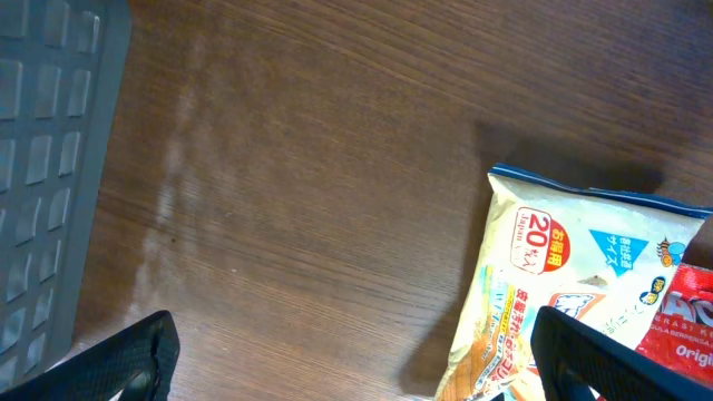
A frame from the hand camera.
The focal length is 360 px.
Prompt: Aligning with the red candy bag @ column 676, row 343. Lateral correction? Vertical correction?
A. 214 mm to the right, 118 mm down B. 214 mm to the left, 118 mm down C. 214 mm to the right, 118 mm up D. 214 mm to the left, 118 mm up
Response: A. 214 mm to the right, 118 mm down

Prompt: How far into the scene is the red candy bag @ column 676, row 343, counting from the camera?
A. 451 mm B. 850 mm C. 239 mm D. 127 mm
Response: C. 239 mm

